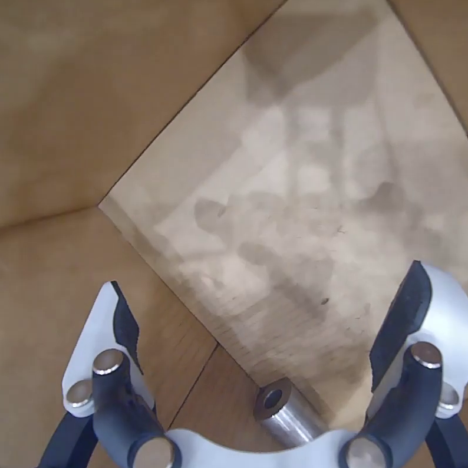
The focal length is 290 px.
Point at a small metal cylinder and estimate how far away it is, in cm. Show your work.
Location: (287, 414)
Edge pixels: (266, 430), (306, 399)
Size in the image = sqrt((306 - 266)^2 + (430 - 399)^2) = 51 px
Real size ≈ 3.6 cm
Distance = focal length * real size / size in the image = 290 * 3.6 / 51 = 20.5 cm
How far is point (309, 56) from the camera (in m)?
0.16
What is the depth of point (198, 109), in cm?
18.1
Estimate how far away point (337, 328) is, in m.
0.21
